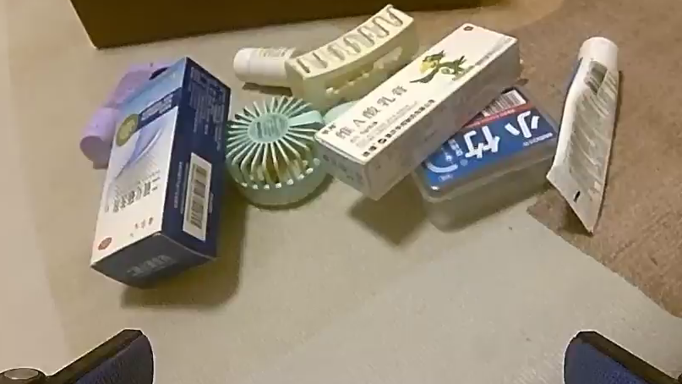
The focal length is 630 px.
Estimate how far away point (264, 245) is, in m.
0.357
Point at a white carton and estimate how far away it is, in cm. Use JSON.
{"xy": [390, 128], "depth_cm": 31.6}
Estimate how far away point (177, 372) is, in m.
0.313
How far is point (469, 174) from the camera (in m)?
0.326
